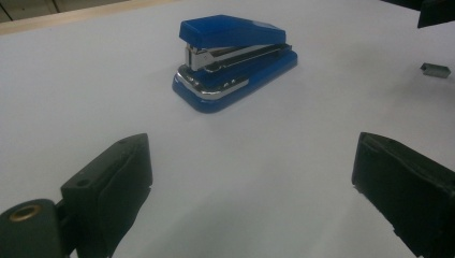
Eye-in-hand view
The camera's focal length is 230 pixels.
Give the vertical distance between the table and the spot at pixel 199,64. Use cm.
3.2 cm.
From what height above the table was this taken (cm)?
13.2 cm.
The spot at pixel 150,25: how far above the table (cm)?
0.0 cm.
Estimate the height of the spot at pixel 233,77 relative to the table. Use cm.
1.6 cm.
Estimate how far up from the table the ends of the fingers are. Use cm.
4.5 cm.
